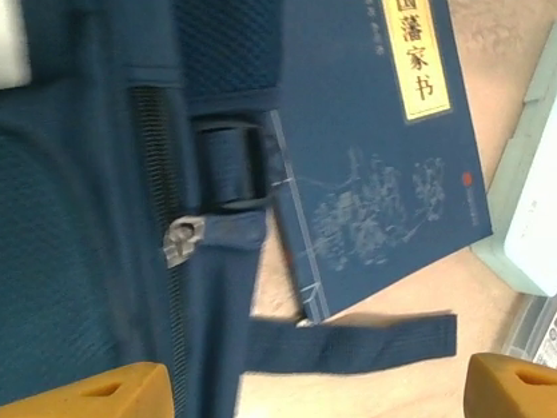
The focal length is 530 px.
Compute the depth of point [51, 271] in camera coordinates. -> Approximately 14.1 centimeters
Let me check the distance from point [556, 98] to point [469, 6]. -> Approximately 8.1 centimeters
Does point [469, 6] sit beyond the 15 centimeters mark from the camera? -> Yes
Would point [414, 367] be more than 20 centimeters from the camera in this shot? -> Yes
